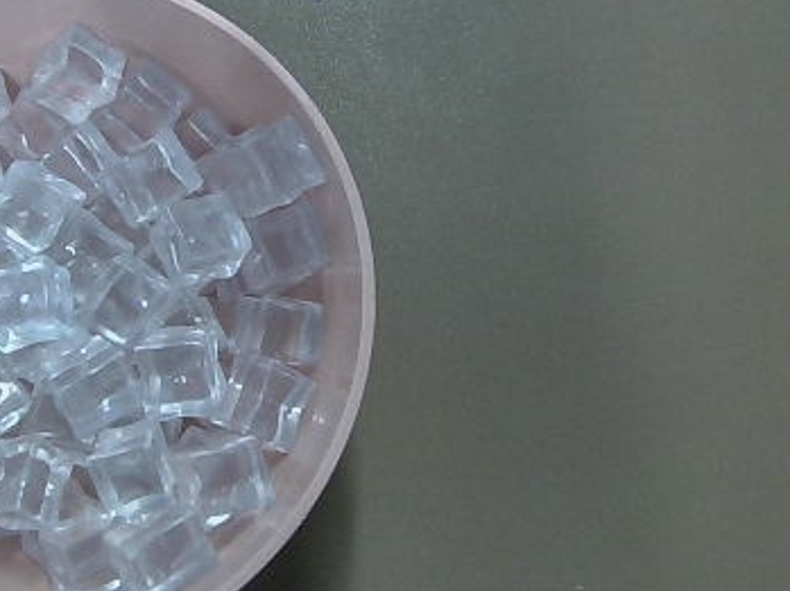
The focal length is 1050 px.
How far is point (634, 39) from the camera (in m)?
0.402
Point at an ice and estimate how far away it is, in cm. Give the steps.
Location: (78, 73)
Edge pixels: (55, 109), (101, 39)
Size in pixels = sqrt((101 - 55)^2 + (109 - 39)^2) = 84 px
Real size: about 2.8 cm
Distance from the camera = focal length * real size / size in pixels = 1050 * 2.8 / 84 = 35.0 cm
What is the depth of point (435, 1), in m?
0.410
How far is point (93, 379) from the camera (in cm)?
32.4
